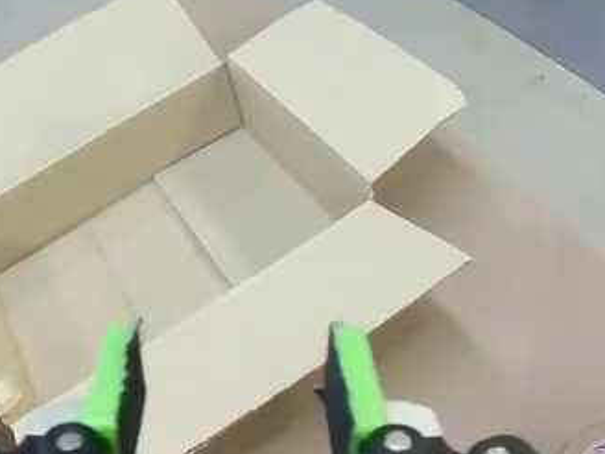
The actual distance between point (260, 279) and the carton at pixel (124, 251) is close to 0.227 m.
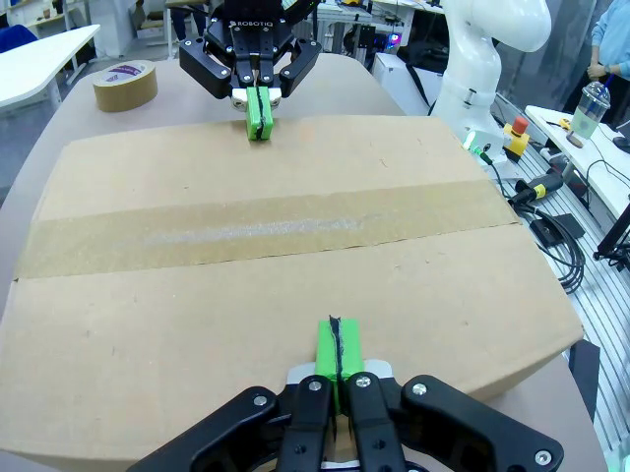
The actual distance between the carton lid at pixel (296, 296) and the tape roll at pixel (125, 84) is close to 0.469 m.
